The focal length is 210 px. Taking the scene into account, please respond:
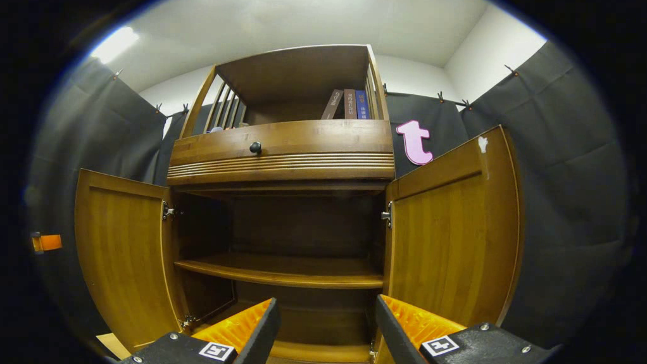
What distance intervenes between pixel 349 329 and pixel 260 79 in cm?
117.1

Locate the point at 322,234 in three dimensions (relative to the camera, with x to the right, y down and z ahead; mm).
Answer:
(-4, 233, 767)

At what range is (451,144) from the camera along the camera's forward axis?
0.97m

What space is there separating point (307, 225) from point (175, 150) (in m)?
0.57

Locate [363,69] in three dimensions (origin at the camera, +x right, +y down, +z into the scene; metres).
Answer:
(0.156, -0.511, 0.683)

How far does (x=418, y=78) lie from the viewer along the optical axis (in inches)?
67.88

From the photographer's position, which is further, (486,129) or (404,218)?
(486,129)

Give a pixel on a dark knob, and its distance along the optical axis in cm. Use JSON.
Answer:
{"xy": [256, 147], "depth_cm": 40.7}

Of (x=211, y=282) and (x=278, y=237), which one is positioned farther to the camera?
(x=278, y=237)

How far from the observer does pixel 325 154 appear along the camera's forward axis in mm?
407

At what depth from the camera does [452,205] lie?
181 mm

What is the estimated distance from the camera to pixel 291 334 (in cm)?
49.4

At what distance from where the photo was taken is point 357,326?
21.71 inches

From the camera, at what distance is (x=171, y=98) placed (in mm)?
1486

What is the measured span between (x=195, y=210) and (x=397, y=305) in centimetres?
64.6

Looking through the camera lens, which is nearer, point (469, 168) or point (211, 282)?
point (469, 168)

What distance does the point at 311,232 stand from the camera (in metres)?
0.77

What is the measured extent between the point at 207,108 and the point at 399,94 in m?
1.22

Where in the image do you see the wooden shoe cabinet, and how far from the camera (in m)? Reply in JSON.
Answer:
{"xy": [282, 152], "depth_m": 0.417}
